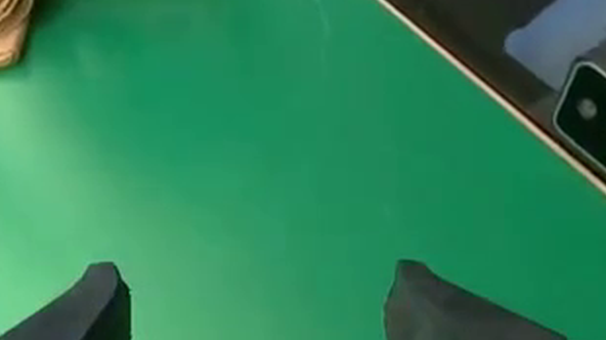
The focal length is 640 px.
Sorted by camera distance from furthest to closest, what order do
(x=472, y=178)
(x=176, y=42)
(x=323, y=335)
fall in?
(x=176, y=42)
(x=472, y=178)
(x=323, y=335)

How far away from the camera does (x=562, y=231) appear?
1.038 feet

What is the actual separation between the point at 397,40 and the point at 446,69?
0.127 ft

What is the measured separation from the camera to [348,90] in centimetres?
38.7

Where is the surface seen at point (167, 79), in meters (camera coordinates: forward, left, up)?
(0.412, 0.091, 0.060)

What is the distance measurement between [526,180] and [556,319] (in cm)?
7.4

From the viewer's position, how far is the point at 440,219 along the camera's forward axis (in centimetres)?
32.6

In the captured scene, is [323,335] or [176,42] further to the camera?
[176,42]

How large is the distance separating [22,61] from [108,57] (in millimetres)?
71

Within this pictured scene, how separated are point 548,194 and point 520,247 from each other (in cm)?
3.4

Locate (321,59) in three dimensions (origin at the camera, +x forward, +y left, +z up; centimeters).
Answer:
(40.5, -1.0, 6.9)

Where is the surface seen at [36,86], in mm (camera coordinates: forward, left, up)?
(423, 188, 59)

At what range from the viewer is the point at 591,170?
0.333m

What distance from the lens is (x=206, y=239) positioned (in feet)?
1.087

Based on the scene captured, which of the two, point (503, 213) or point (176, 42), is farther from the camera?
point (176, 42)

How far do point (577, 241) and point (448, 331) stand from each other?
0.816ft

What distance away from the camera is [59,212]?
353 millimetres

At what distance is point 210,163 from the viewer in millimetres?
364

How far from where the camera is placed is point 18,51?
17.33 inches

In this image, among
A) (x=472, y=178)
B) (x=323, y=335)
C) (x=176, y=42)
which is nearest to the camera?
(x=323, y=335)

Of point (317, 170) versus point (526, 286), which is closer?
point (526, 286)

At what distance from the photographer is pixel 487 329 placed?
8.3cm

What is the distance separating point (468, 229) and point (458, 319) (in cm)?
24.3
